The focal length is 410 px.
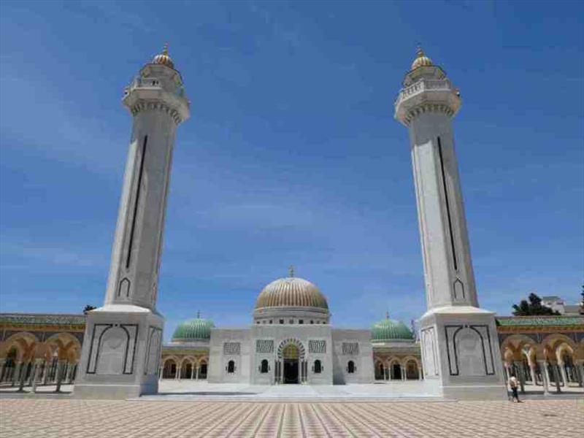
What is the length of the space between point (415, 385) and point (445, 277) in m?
18.8

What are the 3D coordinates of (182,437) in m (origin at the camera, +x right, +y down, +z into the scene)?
(-2.15, 4.28, 8.05)

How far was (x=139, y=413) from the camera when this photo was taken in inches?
482

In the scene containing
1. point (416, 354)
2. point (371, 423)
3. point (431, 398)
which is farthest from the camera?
point (416, 354)

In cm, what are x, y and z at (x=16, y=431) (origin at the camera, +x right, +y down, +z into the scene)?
(-574, 443, 857)

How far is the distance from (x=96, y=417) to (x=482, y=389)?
49.0 feet

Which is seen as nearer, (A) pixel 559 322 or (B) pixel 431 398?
(B) pixel 431 398

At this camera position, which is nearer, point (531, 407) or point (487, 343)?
point (531, 407)

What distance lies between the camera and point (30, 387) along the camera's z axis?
2659 cm

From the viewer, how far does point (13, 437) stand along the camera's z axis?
25.7 ft

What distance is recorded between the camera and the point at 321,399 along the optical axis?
56.1 ft

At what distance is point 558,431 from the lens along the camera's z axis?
349 inches

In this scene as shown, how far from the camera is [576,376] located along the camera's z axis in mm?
36188

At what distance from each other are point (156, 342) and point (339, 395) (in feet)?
30.2

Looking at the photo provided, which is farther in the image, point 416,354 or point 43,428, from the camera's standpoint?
point 416,354

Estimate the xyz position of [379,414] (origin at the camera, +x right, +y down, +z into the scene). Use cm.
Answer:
(262, 582, 1227)

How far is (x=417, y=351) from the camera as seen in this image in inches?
1887

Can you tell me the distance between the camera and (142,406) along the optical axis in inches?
564

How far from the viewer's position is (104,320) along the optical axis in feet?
60.2

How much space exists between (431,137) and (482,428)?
1574 centimetres

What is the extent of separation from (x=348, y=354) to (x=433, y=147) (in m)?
23.8

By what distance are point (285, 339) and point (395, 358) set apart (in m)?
18.5

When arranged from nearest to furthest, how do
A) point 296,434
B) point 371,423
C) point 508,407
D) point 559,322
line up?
point 296,434 < point 371,423 < point 508,407 < point 559,322
